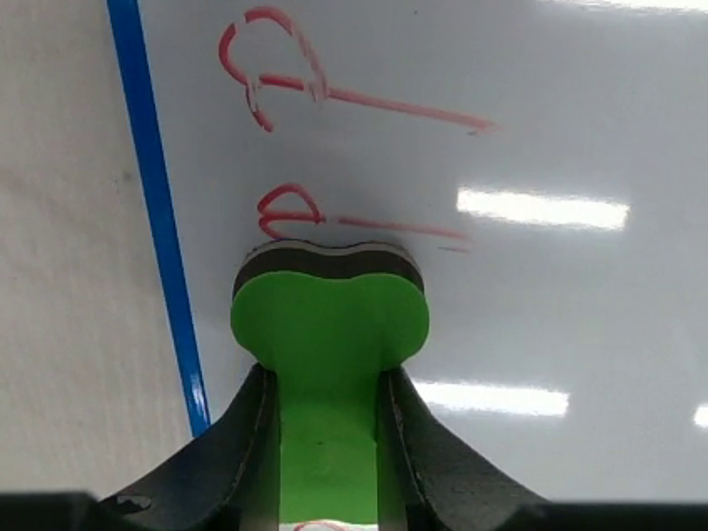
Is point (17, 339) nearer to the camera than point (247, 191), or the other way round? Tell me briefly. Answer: It's point (247, 191).
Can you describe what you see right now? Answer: My gripper is holding a green, bone-shaped eraser over a shiny white board with red marker strokes on it and a blue strip along one side.
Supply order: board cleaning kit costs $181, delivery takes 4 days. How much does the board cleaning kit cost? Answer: $181
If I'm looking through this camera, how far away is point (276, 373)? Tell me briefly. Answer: Roughly 0.140 m from the viewpoint.
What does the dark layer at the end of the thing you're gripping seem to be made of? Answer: It looks like foam or felt.
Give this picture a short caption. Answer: Gripper wiping red marker off a whiteboard
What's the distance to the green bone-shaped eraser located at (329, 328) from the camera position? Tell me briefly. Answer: 0.137 m or so.
